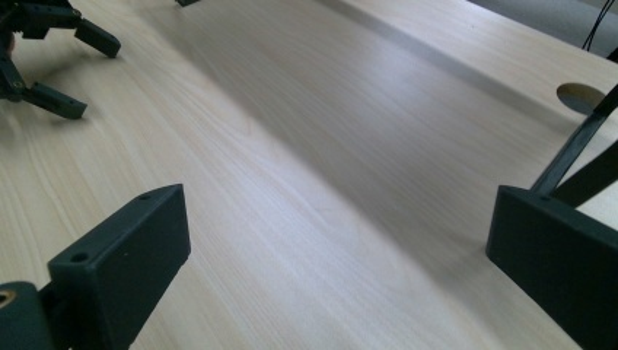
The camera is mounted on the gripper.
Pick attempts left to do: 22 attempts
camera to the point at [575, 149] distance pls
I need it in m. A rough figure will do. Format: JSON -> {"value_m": 0.28}
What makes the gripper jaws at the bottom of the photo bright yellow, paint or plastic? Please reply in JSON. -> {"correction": "The gripper jaws are not bright yellow; they are very dark, close to black.", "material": "can't be told for certain from the photo"}
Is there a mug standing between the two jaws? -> No, there is no mug between them.
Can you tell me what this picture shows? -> It shows a pale wood-grain tabletop seen between two dark gripper jaws, with more dark jointed parts at the upper left, and a round hole in the surface and dark bars at the right.
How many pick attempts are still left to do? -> 22 attempts
